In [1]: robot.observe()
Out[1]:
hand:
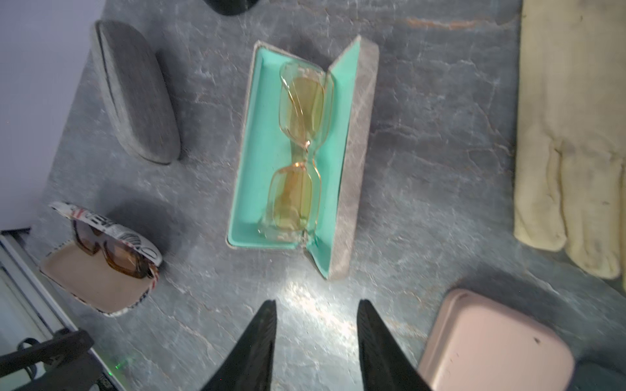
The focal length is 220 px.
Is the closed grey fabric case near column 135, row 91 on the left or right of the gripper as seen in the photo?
Relative to the gripper, the closed grey fabric case near column 135, row 91 is on the left.
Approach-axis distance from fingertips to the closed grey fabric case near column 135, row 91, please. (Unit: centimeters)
The closed grey fabric case near column 135, row 91 lies ahead of the gripper tips, along the gripper axis, by 18.0 centimetres.
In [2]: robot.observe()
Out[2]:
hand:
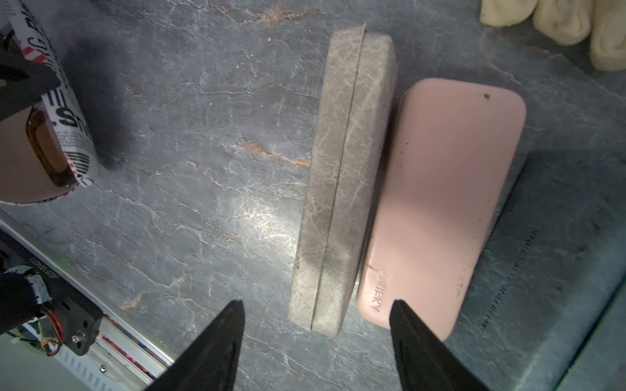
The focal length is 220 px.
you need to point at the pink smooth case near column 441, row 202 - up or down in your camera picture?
In the wrist camera frame, the gripper points at the pink smooth case near column 441, row 202 by going up.
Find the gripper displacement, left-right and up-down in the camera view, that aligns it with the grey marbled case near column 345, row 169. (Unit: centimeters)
Getting the TCP in line with the grey marbled case near column 345, row 169 takes 1.6 centimetres right and 4.6 centimetres up.
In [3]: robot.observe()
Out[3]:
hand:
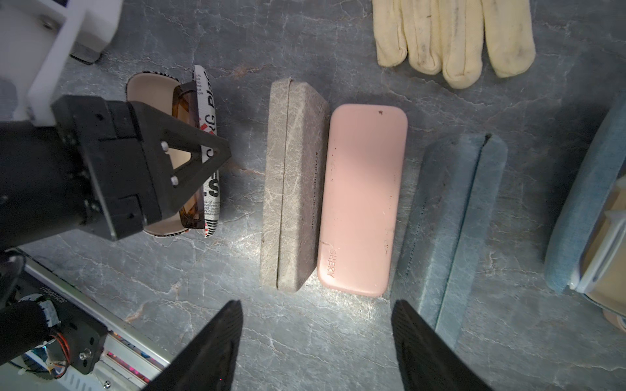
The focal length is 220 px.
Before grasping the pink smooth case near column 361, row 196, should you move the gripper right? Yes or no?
yes
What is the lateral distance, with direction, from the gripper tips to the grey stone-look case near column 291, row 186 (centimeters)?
The left-right offset of the grey stone-look case near column 291, row 186 with respect to the end effector is 1.9 centimetres left.
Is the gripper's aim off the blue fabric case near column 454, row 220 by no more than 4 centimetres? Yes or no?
no
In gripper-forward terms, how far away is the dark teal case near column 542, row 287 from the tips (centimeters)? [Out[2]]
Along the gripper's pointing direction, the dark teal case near column 542, row 287 lies ahead of the fingertips by 2.1 centimetres.
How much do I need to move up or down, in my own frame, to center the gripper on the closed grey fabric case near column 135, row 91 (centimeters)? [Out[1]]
Looking through the wrist camera, the vertical separation between the gripper's forward line and the closed grey fabric case near column 135, row 91 is 7.2 centimetres up.
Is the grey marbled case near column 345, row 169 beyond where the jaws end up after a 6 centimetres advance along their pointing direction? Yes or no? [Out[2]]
no
